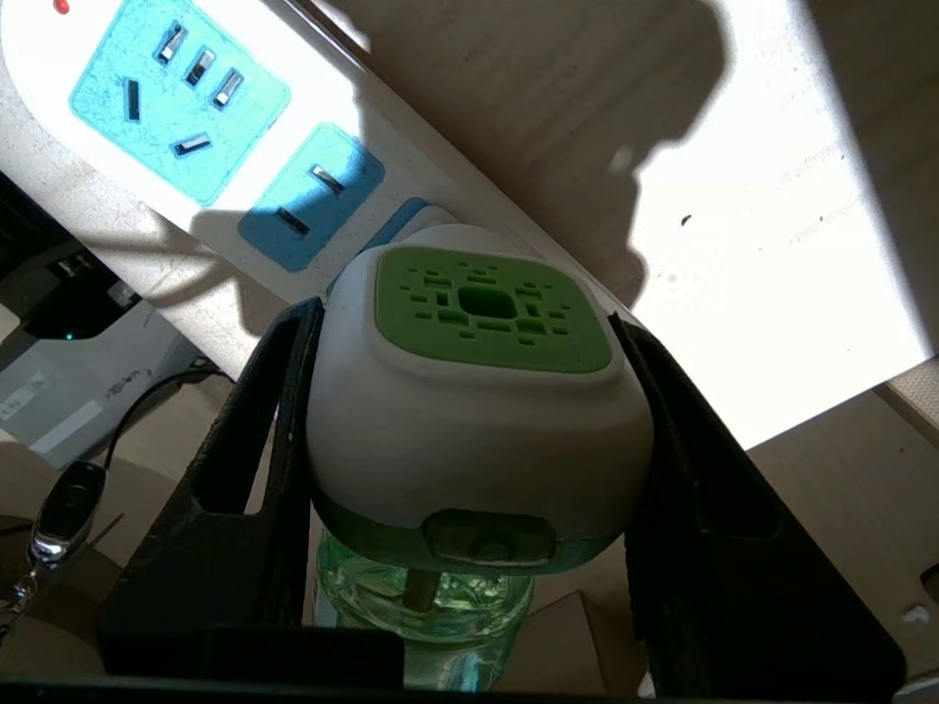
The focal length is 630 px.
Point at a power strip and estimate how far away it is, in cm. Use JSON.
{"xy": [277, 177], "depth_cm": 15.9}
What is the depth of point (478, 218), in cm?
16.6
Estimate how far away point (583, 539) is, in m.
0.090
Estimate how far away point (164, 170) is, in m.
0.156
